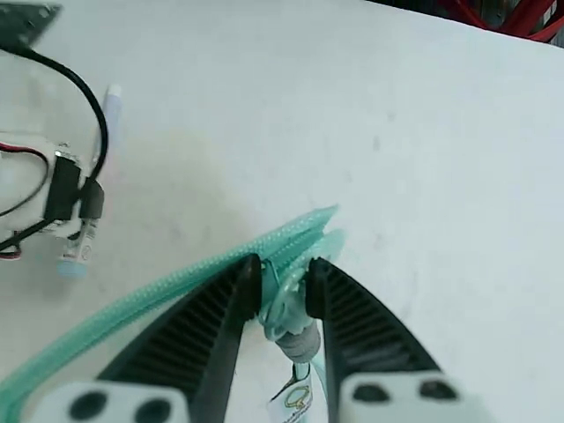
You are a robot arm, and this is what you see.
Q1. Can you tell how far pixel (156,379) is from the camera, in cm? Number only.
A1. 8.3

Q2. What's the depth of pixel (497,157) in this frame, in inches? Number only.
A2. 13.1

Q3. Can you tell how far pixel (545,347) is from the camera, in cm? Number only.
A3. 31.2

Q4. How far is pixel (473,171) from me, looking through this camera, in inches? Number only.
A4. 13.0

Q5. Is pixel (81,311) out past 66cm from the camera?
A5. no

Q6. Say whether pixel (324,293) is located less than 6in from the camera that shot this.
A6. yes

